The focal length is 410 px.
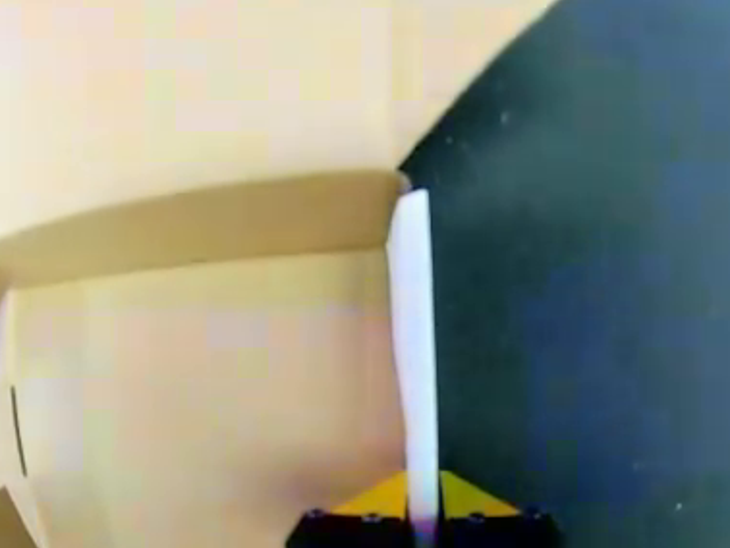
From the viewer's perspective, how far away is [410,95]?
0.12 meters

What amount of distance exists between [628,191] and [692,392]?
0.07m

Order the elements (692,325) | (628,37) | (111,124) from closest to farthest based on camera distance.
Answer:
(692,325) < (628,37) < (111,124)

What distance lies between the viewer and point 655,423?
3.71 inches

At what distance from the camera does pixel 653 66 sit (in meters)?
0.11

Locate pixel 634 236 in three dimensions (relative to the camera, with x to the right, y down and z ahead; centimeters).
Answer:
(8.3, -1.4, 10.6)

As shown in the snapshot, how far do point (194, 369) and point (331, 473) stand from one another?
0.05 metres

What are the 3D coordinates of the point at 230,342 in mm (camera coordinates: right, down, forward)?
(-41, 20, 115)

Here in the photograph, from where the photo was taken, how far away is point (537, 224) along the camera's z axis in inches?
4.39

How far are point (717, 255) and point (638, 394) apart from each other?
2.29 inches

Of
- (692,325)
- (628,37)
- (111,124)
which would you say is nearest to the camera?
(692,325)

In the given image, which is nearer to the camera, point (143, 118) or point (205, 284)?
point (205, 284)

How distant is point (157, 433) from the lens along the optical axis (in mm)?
118

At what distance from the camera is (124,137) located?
14.2 centimetres

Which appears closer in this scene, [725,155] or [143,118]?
[725,155]

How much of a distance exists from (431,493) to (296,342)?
5.7 centimetres

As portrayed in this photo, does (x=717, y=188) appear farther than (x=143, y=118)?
No

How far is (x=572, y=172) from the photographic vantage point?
113 mm

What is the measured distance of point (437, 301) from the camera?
0.369 feet

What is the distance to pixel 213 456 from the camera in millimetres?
114

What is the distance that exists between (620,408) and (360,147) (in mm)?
111

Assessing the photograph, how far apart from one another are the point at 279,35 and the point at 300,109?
0.136 feet

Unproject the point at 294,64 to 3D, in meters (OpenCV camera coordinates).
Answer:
(-0.027, -0.075, 0.129)
